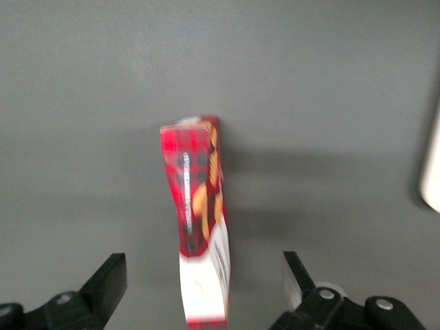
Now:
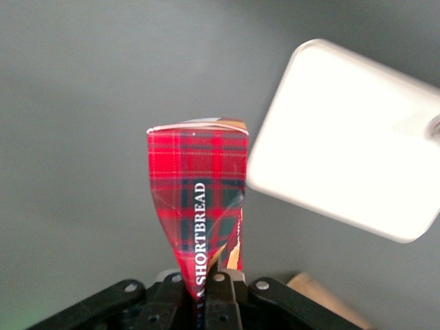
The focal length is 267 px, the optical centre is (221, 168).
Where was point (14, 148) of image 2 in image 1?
[117, 249]
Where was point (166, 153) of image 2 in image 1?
moved
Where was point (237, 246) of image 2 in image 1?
moved
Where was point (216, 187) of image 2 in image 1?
moved
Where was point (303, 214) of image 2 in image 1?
out of view
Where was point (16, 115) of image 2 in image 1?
[110, 209]
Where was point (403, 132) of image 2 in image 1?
out of view
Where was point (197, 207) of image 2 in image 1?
moved
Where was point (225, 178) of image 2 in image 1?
moved
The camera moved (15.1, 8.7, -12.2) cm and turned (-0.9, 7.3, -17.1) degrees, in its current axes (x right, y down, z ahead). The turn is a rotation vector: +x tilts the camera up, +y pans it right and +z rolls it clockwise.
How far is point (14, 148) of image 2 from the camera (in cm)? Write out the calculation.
Match in image 1: (117, 249)
Lens distortion: small
With the camera's turn undone = (117, 249) rotated by (0.9, -7.3, 17.1) degrees = (56, 208)
Parallax in y = 208 − 148 = 60 px
Pixels from centre = 208 − 168 = 40 px
Depth = (focal length × move down − pixels from centre × move ahead) ÷ parallax = (267 × 8.7 − 40 × (-12.2)) ÷ 60 = (2322.9 − (-488)) ÷ 60 = 2810.9 ÷ 60 = 46.8 cm
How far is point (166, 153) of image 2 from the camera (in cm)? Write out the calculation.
Match in image 1: it moved, so can't triangulate
Depth ≈ 11.0 cm
